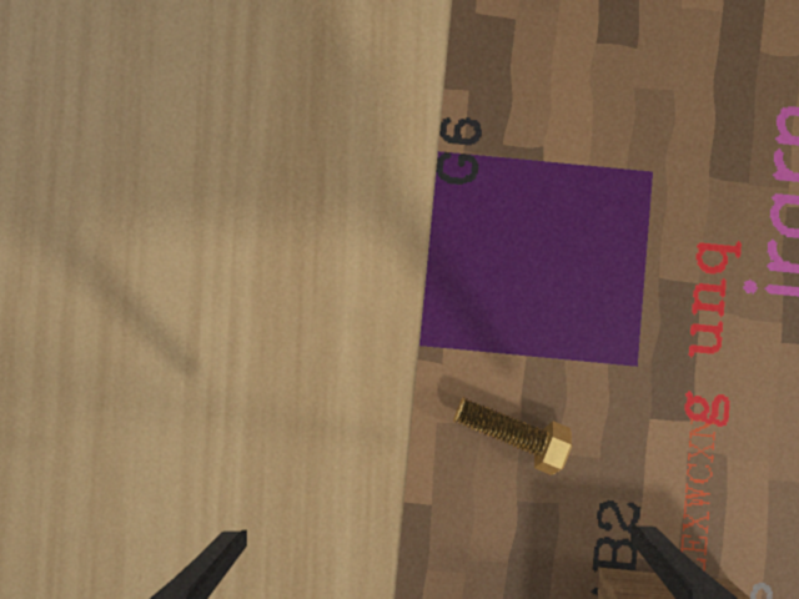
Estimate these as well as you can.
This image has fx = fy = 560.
Input: left or right of the gripper, the spot at x=472, y=14?
Output: right
Input: left or right of the gripper, the bolt near x=524, y=436?
Output: right
Input: left or right of the gripper, the spot at x=735, y=236?
Output: right
